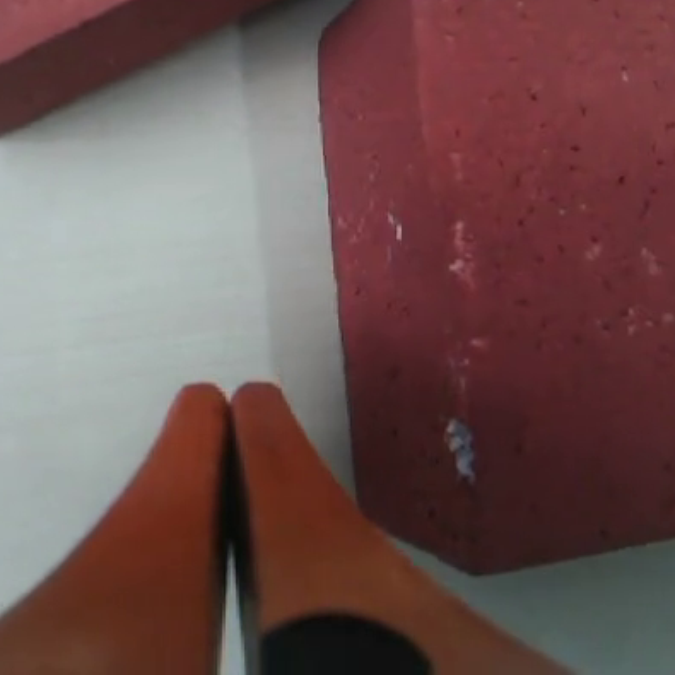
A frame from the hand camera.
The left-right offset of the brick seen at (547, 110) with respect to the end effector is 5.9 centimeters right.
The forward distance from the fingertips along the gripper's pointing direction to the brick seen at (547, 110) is 5.4 centimeters.
